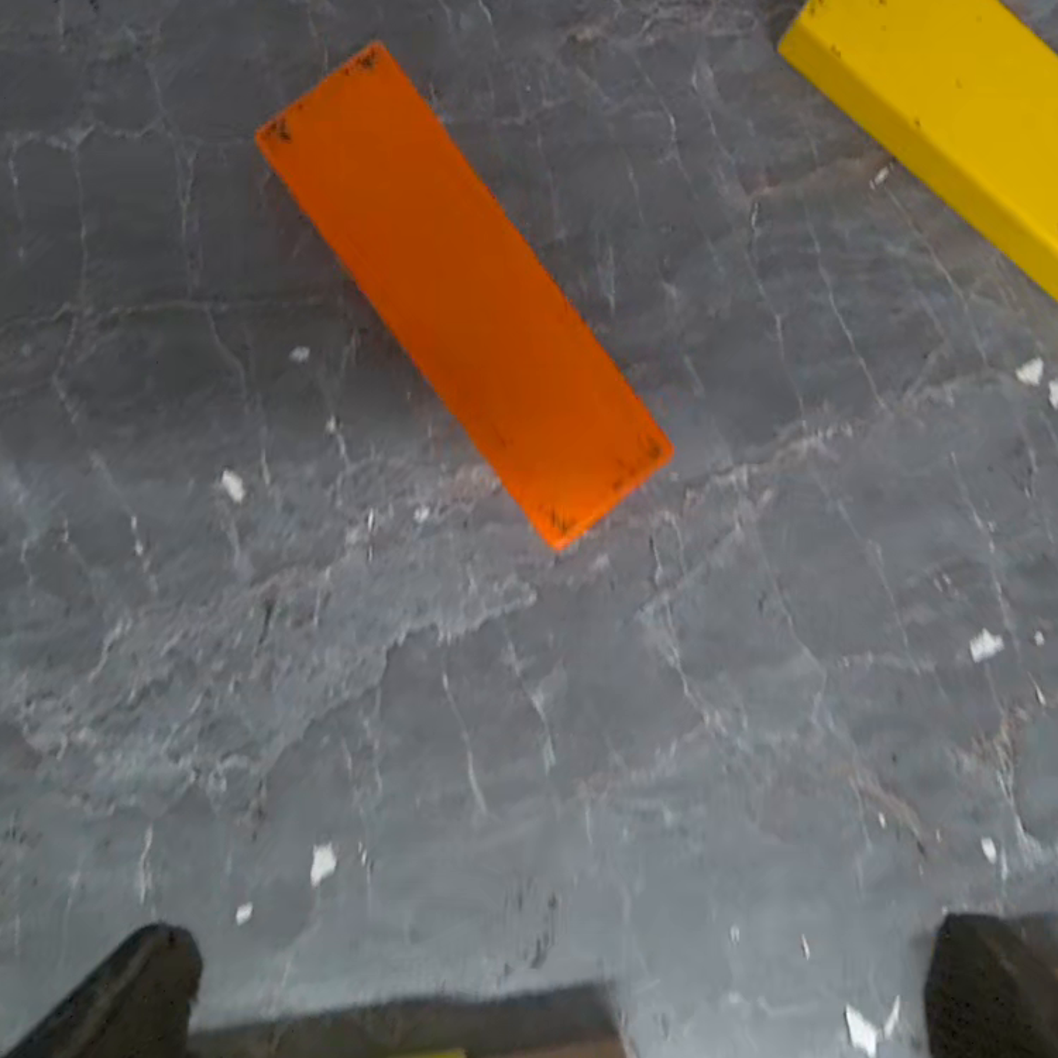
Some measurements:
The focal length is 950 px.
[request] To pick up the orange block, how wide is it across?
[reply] 1.1 inches
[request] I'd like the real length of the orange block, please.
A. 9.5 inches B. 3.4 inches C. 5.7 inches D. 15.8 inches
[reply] B
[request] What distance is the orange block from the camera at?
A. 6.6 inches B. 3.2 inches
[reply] A
